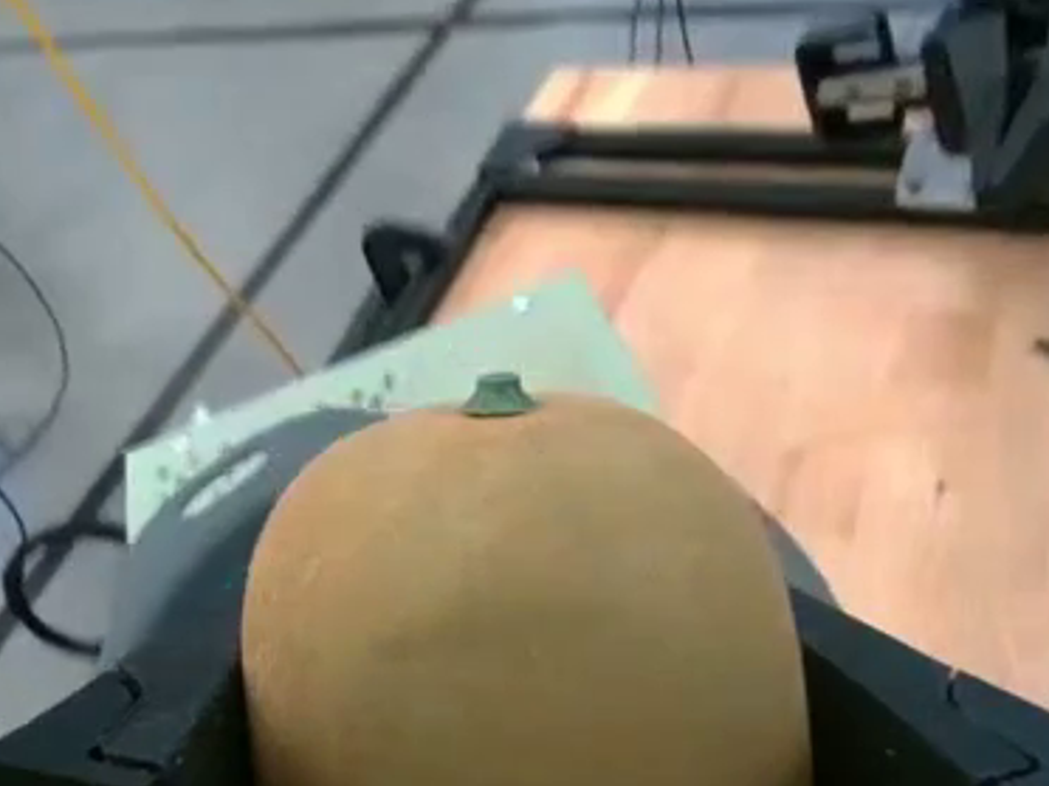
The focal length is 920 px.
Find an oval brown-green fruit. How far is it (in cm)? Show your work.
Pixel: (520, 649)
Opposite edges: (243, 656), (796, 656)
Apparent span = 796 - 243 = 553 px
Actual span ≈ 4.6 cm
Distance from the camera = focal length · actual span / apparent span = 920 · 4.6 / 553 = 7.7 cm
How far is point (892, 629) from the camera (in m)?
0.421
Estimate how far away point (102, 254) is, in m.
2.578
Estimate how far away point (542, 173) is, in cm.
69.9
